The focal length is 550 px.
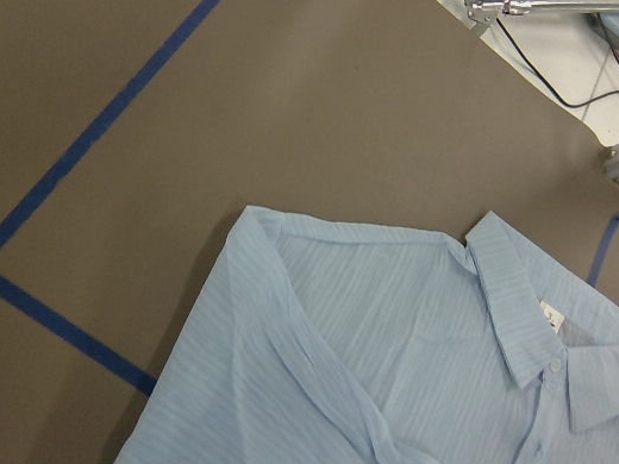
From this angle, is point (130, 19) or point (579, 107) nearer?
point (130, 19)

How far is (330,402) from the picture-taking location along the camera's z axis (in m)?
0.37

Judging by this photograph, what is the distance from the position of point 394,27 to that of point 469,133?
111 mm

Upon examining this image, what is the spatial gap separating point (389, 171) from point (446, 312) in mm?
117

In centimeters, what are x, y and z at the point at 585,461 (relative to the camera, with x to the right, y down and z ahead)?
(21.8, 18.1, 45.2)

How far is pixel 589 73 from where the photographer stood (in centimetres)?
73.0

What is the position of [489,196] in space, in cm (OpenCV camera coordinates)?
(15.2, -3.0, 47.5)

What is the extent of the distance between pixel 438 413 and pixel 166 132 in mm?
276

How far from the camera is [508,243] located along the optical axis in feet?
1.52

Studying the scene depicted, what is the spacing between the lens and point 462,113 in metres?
0.48

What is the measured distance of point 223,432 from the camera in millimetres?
340

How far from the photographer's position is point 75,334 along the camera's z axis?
0.32 m

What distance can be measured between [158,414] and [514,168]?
357mm

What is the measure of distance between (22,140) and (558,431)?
0.44 meters

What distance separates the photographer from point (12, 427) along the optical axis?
0.979 feet

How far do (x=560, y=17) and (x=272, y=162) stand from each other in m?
0.54

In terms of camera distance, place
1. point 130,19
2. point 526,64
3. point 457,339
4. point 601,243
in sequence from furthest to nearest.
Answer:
point 526,64 → point 601,243 → point 457,339 → point 130,19

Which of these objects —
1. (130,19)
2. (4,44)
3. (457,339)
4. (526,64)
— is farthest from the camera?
(526,64)

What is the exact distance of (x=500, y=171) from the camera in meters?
0.48

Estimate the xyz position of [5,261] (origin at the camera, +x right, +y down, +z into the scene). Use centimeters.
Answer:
(-17.6, 1.7, 31.4)

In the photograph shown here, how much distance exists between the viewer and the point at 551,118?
1.725 ft

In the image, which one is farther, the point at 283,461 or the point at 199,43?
the point at 199,43

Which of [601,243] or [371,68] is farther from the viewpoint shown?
[601,243]
